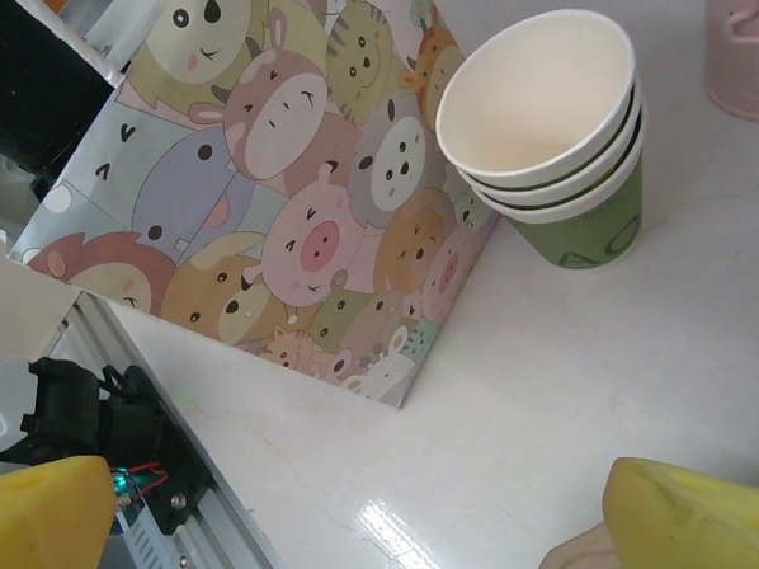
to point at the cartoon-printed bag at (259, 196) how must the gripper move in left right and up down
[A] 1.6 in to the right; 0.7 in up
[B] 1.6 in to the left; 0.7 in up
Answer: B
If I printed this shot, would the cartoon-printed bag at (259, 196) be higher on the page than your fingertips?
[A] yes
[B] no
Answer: A
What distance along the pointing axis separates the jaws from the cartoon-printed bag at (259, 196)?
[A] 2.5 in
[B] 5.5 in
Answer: B
